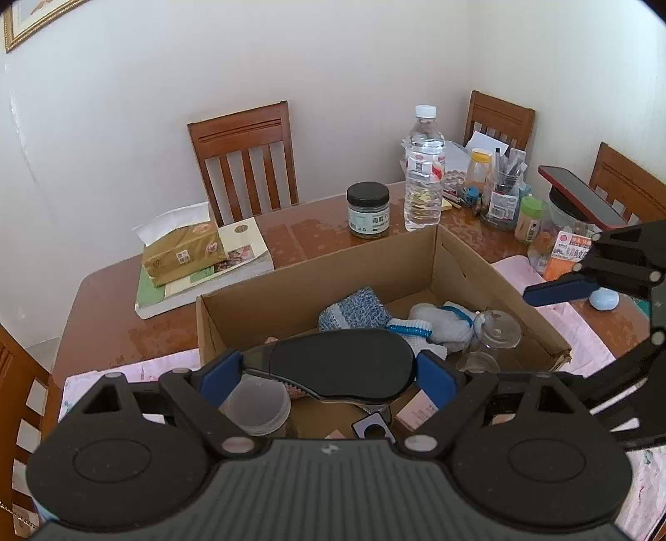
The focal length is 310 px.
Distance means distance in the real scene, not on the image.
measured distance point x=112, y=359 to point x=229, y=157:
95cm
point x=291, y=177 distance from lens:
119cm
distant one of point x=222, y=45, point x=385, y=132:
point x=385, y=132
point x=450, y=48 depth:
106cm
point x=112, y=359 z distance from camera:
37cm
